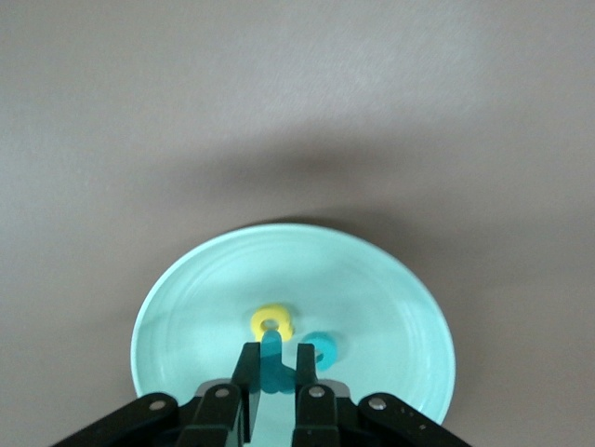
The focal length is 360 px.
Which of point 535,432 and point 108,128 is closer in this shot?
point 108,128

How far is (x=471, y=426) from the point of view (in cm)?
25.0

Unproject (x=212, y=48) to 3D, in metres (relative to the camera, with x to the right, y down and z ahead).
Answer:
(-0.047, -0.095, 0.191)

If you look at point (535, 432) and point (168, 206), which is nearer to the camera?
point (168, 206)

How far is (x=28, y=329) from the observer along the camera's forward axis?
24.5cm

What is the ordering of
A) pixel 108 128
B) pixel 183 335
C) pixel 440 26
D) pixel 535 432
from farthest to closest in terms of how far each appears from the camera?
1. pixel 535 432
2. pixel 183 335
3. pixel 108 128
4. pixel 440 26

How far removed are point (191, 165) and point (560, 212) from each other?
0.706 feet

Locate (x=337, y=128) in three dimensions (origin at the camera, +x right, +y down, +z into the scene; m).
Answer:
(0.020, -0.054, 0.199)

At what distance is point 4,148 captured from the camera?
0.211 m

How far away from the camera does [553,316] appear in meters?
0.225

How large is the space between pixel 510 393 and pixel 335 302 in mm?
140

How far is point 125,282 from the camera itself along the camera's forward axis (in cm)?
23.2

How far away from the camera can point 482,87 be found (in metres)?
0.190

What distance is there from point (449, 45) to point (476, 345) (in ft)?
0.596

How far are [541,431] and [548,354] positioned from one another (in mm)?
62

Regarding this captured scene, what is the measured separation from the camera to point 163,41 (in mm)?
191

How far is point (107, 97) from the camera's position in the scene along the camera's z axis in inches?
7.90
